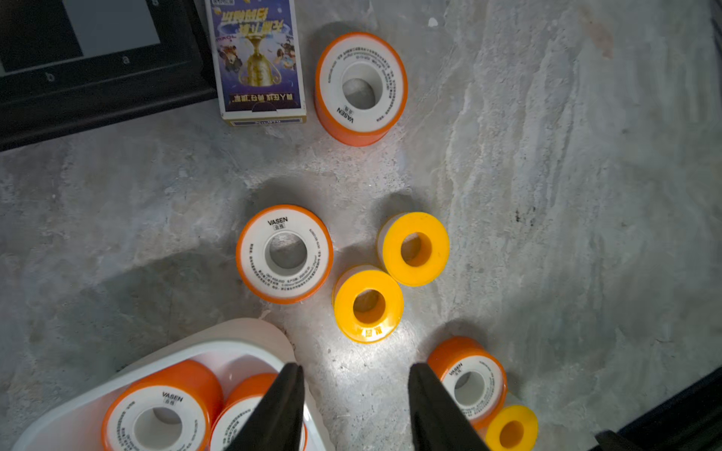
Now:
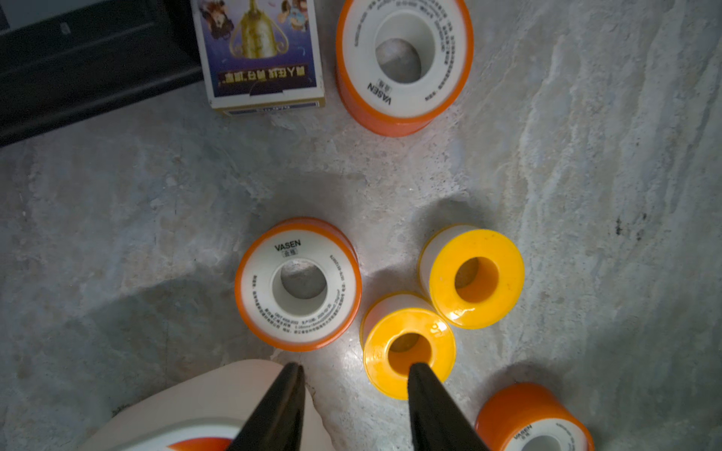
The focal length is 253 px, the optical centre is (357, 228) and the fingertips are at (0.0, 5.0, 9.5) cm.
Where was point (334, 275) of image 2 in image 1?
[312, 244]
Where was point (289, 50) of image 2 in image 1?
[282, 82]
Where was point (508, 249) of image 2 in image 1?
[438, 227]
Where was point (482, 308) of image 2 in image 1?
[421, 270]
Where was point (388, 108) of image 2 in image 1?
[351, 125]
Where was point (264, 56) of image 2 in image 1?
[263, 85]
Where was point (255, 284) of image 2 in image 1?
[251, 250]
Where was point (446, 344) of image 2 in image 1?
[396, 299]
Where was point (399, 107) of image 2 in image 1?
[359, 125]
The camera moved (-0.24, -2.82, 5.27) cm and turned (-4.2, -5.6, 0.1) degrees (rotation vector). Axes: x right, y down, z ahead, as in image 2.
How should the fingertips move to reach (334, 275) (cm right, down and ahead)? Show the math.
In image 1: (312, 244)
Lens distortion: small
Without the rotation = (312, 244) rotated by (4.2, 5.6, -0.1) degrees = (337, 225)
Disparity in y = 225 - 275 = -50 px
Pixels from centre = 225 - 228 = -3 px
Depth = (focal length * move down - pixels from centre * move ahead) / disparity = (253 * (-2.82) - (-3) * 5.27) / (-50) = (-713.46 - (-15.81)) / (-50) = -697.65 / (-50) = 14.0 cm
Right of the camera: about -1.2 cm
Down from the camera: about 2.4 cm
Offset = (right, down, depth) - fingertips = (-1.2, 2.4, 14.0) - (0.0, 5.0, 9.5) = (-1.2, -2.6, 4.5) cm
Is that point where the fingertips would close? no
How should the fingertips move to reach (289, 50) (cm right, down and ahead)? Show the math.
In image 1: (282, 82)
Lens distortion: small
Without the rotation = (282, 82) rotated by (4.2, 5.6, -0.1) degrees = (305, 60)
Disparity in x = 305 - 289 = 16 px
Pixels from centre = 305 - 357 = -52 px
Depth = (focal length * move right - pixels from centre * move ahead) / disparity = (253 * (-0.24) - (-52) * 5.27) / 16 = (-60.72 - (-274.04)) / 16 = 213.32 / 16 = 13.3 cm
Right of the camera: about -3.5 cm
Down from the camera: about -8.8 cm
Offset = (right, down, depth) - fingertips = (-3.5, -8.8, 13.3) - (0.0, 5.0, 9.5) = (-3.5, -13.8, 3.8) cm
Is that point where the fingertips would close? no
